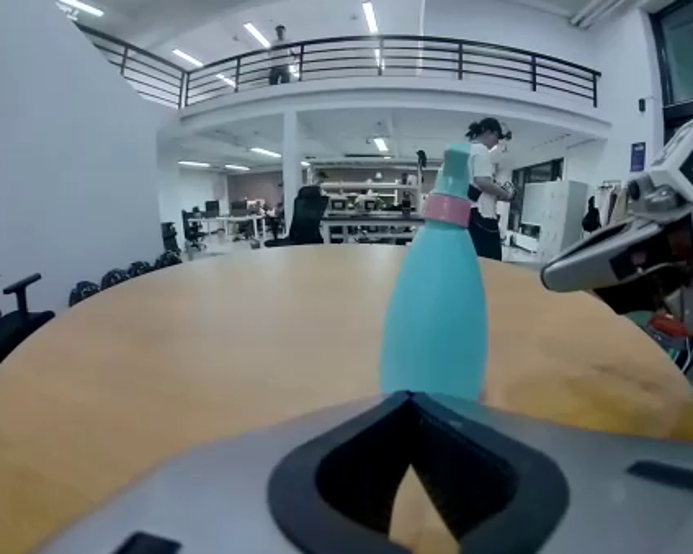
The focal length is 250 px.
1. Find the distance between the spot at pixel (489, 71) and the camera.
Its depth is about 8.3 ft.
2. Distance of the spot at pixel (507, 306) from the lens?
About 1.0 ft.
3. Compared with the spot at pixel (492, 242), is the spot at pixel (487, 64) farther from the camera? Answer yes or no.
Yes
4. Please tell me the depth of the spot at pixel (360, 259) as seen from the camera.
Around 2.2 ft.
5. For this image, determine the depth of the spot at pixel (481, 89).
It's 8.2 ft away.
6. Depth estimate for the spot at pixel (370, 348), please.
Depth: 0.8 ft.
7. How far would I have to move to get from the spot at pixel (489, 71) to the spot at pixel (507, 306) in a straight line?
About 13.6 ft, straight-line.
